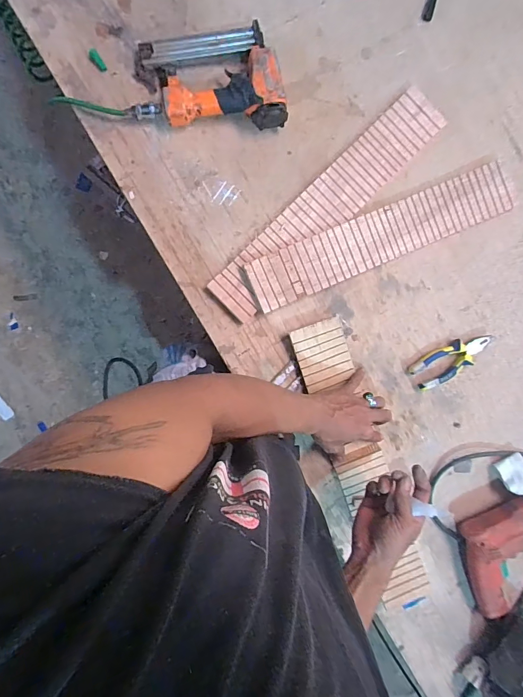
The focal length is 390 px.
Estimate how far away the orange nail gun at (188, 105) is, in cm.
63.5
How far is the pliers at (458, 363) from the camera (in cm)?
69.7
